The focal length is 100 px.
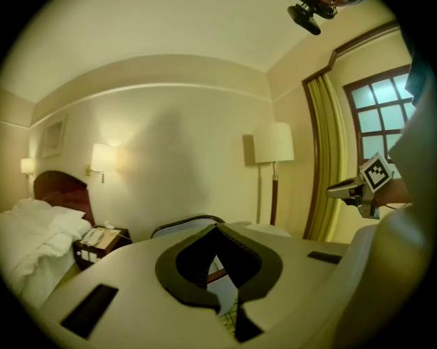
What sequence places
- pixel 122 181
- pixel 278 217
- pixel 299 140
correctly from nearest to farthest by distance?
pixel 122 181
pixel 299 140
pixel 278 217

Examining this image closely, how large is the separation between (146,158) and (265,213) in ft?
5.33

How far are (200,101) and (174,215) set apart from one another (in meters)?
1.31

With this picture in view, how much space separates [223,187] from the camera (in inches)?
46.44

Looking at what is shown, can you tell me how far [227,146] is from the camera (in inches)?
46.28

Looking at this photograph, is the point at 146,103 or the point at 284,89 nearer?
the point at 146,103

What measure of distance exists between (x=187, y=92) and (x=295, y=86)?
1360mm

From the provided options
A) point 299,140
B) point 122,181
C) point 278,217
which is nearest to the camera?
point 122,181

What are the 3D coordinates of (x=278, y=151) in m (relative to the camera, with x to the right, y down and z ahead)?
(0.577, -0.220, 0.915)

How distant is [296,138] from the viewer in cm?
109.5

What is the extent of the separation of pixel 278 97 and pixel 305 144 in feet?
2.76

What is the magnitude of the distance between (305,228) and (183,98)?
2075mm

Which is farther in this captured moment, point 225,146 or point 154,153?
point 225,146

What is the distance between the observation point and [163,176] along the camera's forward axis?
3.181 ft

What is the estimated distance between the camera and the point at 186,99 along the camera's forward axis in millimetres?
1004

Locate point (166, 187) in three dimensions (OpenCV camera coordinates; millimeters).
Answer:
(-517, 132, 983)

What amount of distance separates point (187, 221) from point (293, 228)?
1323 millimetres

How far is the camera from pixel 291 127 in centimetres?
113.0

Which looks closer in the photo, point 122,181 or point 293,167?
point 122,181

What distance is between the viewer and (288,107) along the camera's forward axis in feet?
3.64

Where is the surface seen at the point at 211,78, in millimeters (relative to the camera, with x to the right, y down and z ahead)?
(-90, -1252, 1076)

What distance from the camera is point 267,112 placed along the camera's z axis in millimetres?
1345

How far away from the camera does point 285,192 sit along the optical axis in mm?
1314
